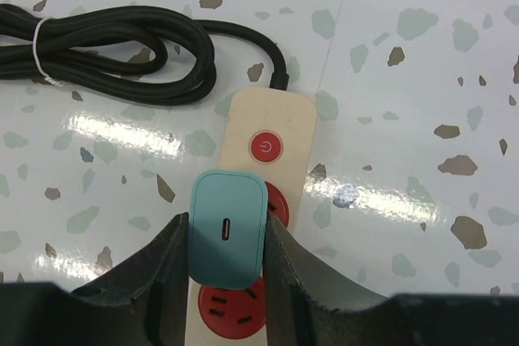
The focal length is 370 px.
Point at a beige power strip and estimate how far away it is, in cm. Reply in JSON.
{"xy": [272, 122], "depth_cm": 18.7}
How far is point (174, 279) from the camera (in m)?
0.082
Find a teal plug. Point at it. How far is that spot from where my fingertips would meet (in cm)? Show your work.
Where the fingertips would meet: at (225, 223), depth ≈ 14.9 cm
Teal plug: at (228, 201), depth ≈ 13.0 cm
Forward = object depth - fingertip depth = 13.0 - 14.9 = -1.9 cm
Right of the fingertips ≈ 0.1 cm
Down from the fingertips ≈ -1.0 cm
Distance = sqrt(forward^2 + right^2 + down^2) = sqrt((-1.9)^2 + 0.1^2 + (-1.0)^2) = 2.1 cm
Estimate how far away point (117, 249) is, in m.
0.221
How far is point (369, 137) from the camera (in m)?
0.212
